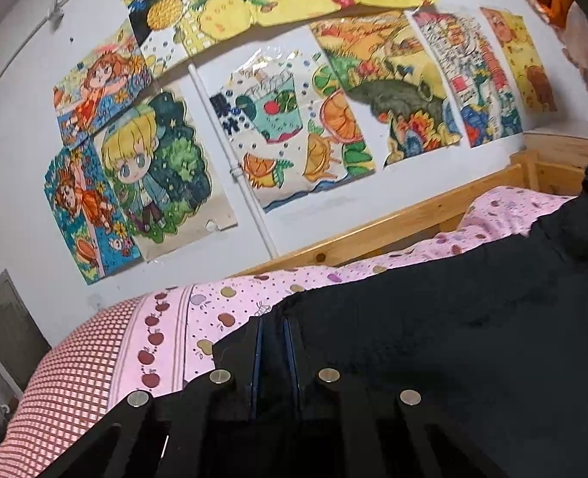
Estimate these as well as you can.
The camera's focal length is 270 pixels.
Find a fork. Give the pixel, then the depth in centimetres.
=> no fork in this image
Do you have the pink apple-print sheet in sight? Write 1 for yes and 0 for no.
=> 1
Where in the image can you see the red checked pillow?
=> x=73, y=379
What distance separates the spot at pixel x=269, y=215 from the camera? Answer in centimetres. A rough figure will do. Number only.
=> 57
